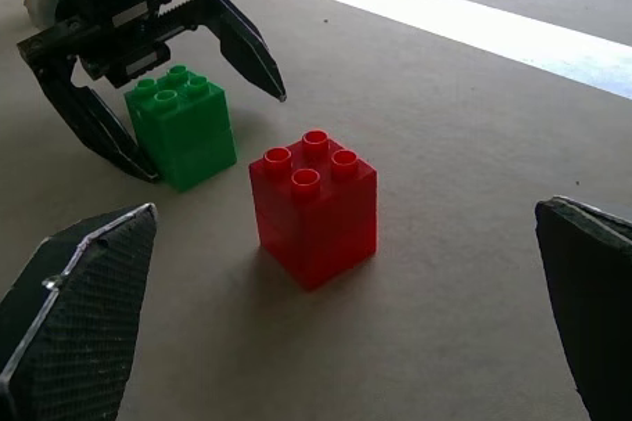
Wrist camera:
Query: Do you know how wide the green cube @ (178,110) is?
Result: 4.2 cm wide.
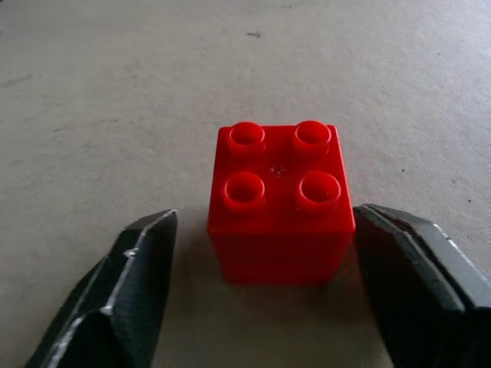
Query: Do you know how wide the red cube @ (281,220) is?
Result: 3.4 cm wide.
